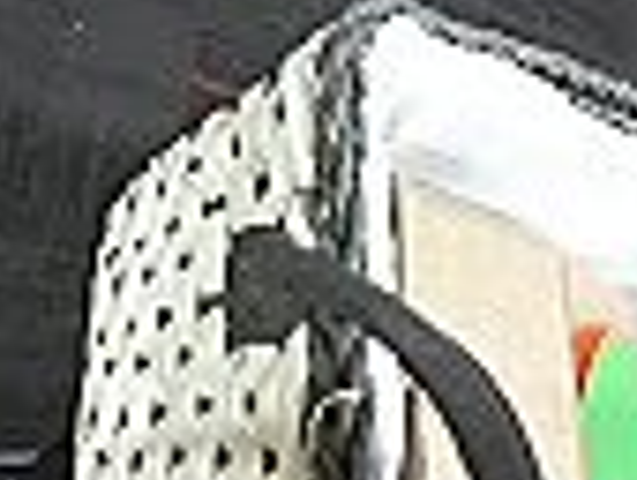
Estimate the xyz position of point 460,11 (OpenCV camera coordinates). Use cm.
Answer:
(25.1, -40.0, 116.8)

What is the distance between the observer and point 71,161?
2.619 ft

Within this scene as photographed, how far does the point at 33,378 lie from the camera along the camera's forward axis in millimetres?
755

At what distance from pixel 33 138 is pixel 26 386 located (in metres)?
0.275

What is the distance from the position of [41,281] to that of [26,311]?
36mm

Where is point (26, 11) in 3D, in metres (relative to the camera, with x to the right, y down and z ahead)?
(-0.330, -0.260, 0.787)

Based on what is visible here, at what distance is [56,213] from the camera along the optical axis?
2.570ft

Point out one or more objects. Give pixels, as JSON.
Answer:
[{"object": "basket", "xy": [206, 423]}]

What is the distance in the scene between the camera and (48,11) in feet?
2.627

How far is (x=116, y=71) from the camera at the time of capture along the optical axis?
835mm

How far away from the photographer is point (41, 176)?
77.8cm

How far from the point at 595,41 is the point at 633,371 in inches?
48.44

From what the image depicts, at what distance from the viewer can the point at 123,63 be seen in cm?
84.3

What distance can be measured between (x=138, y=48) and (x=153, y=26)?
0.039 m

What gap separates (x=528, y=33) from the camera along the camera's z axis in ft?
4.148
